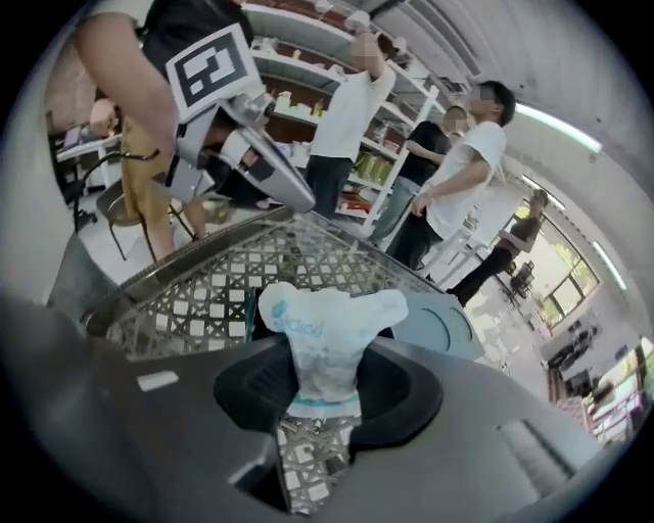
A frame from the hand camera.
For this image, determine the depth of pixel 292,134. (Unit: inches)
Pixel 292,134 sits about 55.5 inches away.
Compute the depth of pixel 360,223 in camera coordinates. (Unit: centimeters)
217.5 centimeters.
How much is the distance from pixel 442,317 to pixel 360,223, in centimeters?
Looks like 204.1 centimeters.
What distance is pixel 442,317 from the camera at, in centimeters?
Approximately 23.7 centimeters.
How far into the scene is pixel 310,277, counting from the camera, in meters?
Roughly 0.328 meters from the viewpoint.
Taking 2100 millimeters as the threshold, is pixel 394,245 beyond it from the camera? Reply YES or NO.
NO
